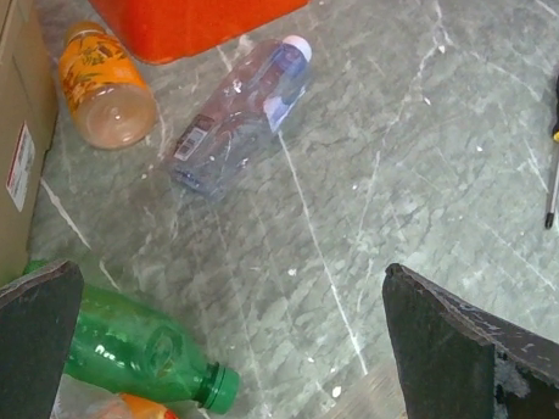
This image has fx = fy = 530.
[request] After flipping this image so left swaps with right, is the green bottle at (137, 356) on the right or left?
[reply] Right
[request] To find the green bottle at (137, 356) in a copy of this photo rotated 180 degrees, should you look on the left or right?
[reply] Right
